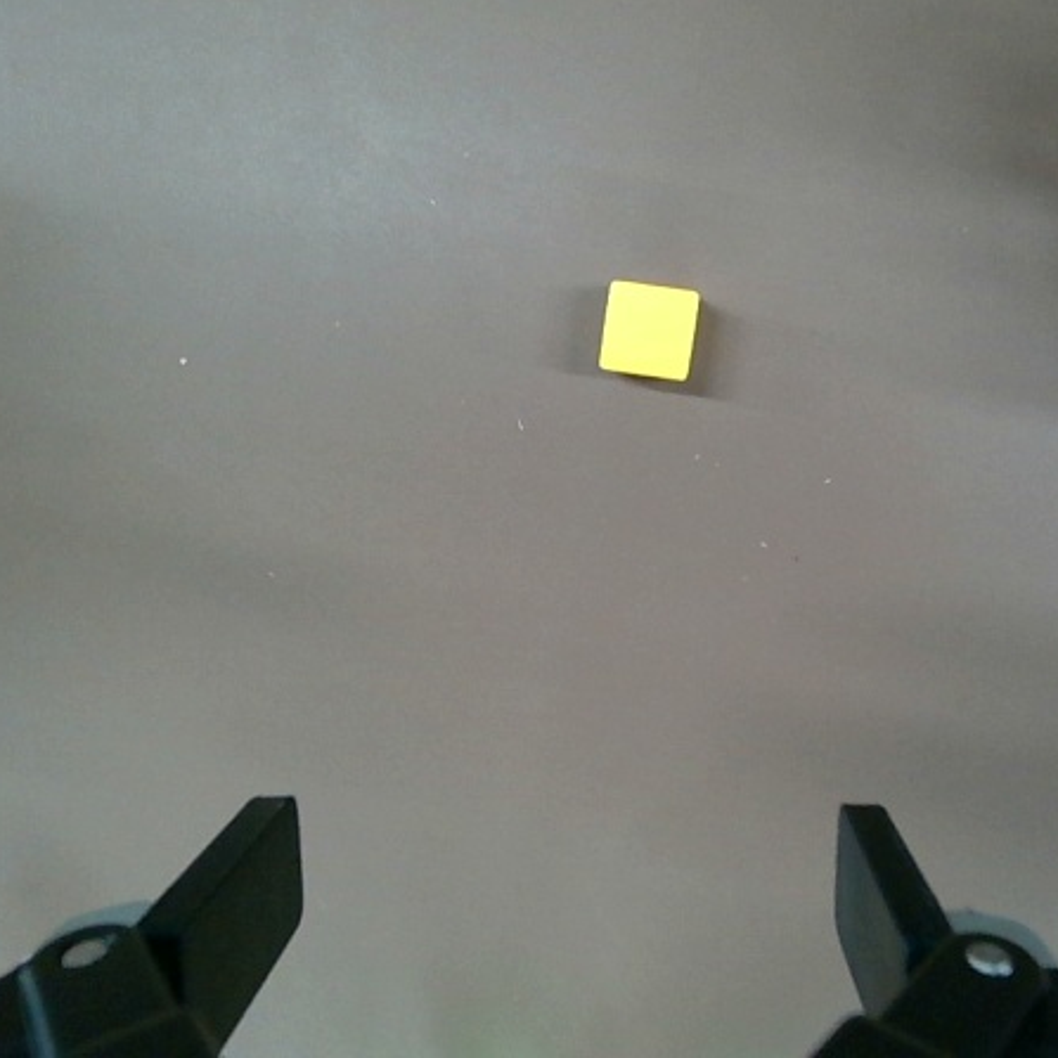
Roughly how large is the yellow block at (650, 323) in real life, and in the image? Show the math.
Physical size: about 5.0 cm
Edges: (643, 374), (656, 285)
Size in the image = sqrt((656 - 643)^2 + (374 - 285)^2) = 90 px
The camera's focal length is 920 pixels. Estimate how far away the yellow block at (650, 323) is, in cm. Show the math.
Depth = focal length * physical size / size in the image = 920 * 5.0 / 90 = 51.1 cm
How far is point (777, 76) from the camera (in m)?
0.519
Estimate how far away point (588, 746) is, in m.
0.598
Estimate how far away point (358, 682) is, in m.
0.603
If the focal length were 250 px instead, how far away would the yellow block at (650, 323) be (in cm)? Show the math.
Depth = focal length * physical size / size in the image = 250 * 5.0 / 90 = 13.9 cm
